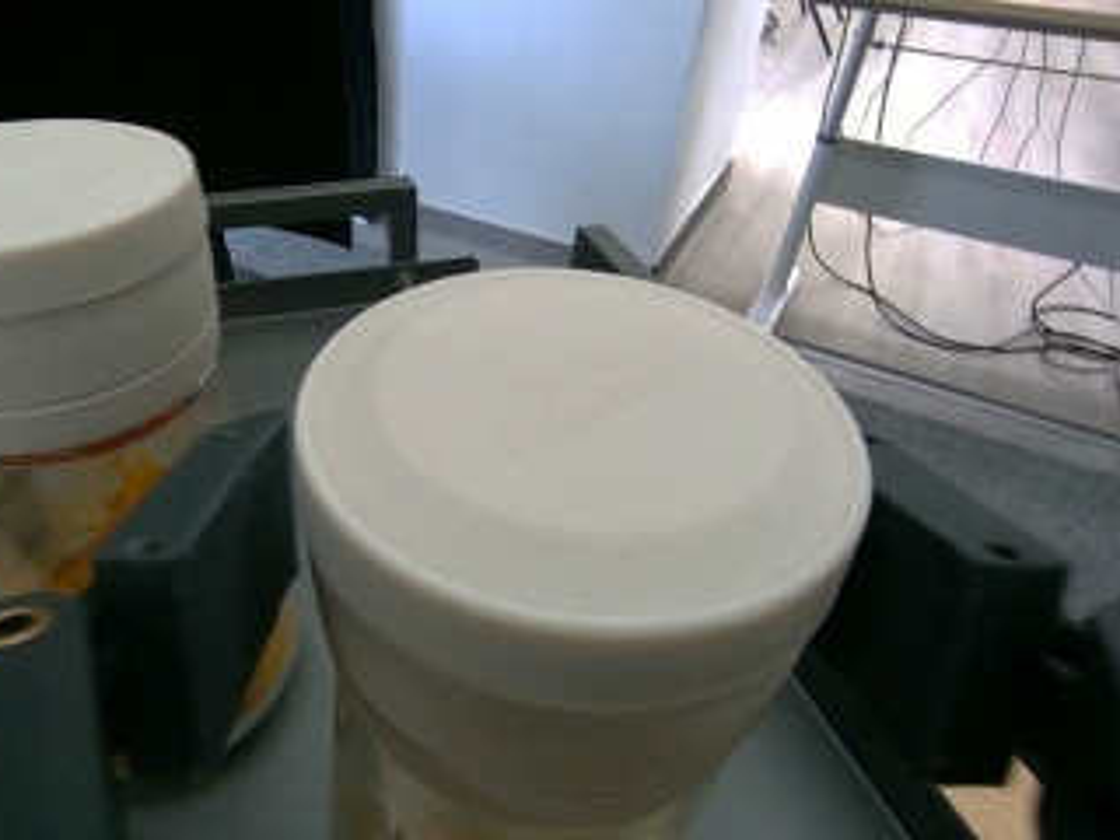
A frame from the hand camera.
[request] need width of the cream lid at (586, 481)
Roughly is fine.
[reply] I'd put it at 5 cm.
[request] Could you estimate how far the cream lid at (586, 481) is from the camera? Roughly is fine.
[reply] 7 cm, roughly.
